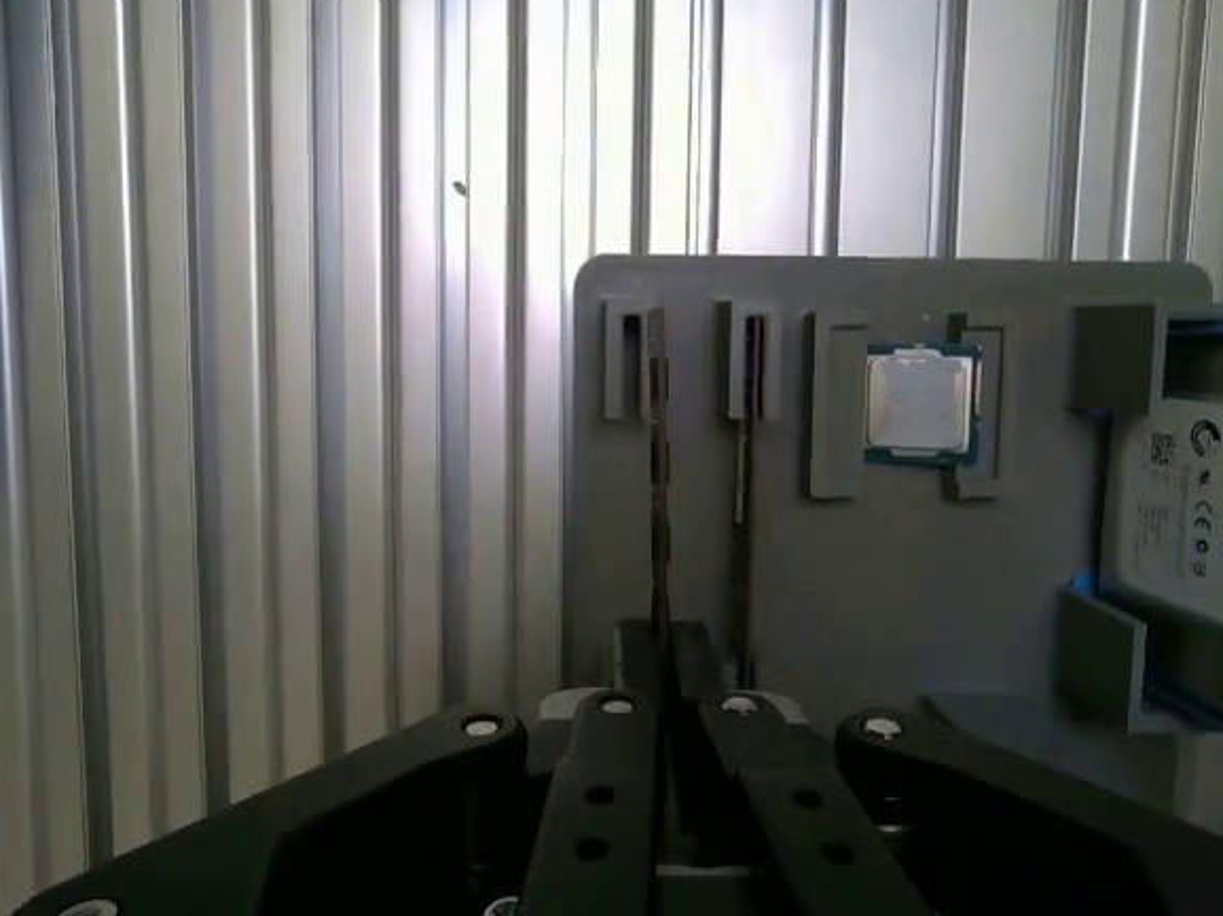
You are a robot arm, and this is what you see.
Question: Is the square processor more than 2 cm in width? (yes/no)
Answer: yes

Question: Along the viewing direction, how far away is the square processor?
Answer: 26 cm

